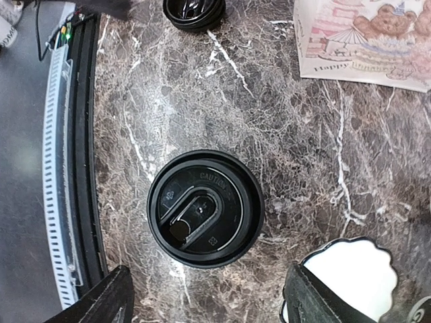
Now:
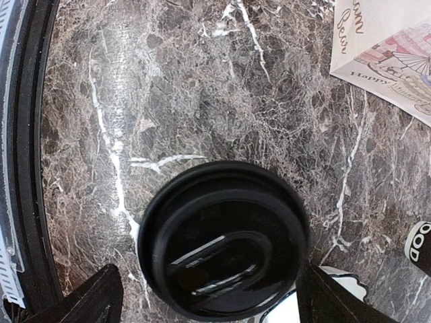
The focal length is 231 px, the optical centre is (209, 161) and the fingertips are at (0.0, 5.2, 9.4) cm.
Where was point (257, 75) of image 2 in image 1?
[243, 95]
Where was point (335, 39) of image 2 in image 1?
[298, 49]
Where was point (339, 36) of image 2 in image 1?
[298, 45]
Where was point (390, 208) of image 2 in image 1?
[397, 175]
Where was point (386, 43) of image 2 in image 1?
[314, 33]
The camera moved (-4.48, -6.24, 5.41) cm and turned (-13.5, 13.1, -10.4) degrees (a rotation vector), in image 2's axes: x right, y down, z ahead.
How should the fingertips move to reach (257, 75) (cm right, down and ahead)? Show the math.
In image 1: (243, 95)
Lens distortion: small
Corrected for the turn = (243, 95) rotated by (13.5, -13.1, 10.4) degrees = (208, 35)
Parallax in x = 208 − 257 = -49 px
Pixels from centre = 208 − 209 = -1 px
Depth = (focal length × move right − pixels from centre × move ahead) / parallax = (231 × (-4.48) − (-1) × 5.41) / (-49) = (-1034.88 − (-5.41)) / (-49) = -1029.47 / (-49) = 21.0 cm
Right of the camera ≈ 4.7 cm
Down from the camera ≈ -8.4 cm
Offset = (right, down, depth) − fingertips = (4.7, -8.4, 21.0) − (0.0, 5.2, 9.4) = (4.7, -13.6, 11.6) cm
Would closing now pinch that exact spot? no
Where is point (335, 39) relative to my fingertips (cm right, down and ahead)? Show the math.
In image 1: (298, 49)
Lens distortion: too large to triangulate
Depth ≈ 19.8 cm
Right of the camera ≈ 13.6 cm
Down from the camera ≈ -13.2 cm
Offset = (right, down, depth) − fingertips = (13.6, -13.2, 19.8) − (0.0, 5.2, 9.4) = (13.6, -18.4, 10.4) cm
Would closing now pinch that exact spot? no
